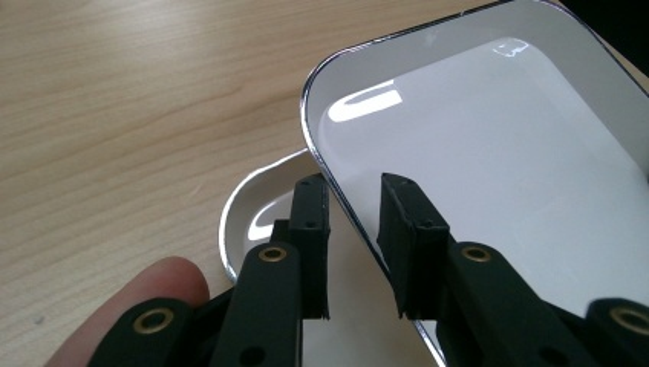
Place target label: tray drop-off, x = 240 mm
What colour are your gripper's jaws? My gripper's jaws are black.
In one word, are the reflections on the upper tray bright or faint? Bright
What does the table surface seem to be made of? Light wood or wood-look laminate
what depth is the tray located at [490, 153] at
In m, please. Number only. 0.162
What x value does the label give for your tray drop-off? The label gives an x value of 240 mm.
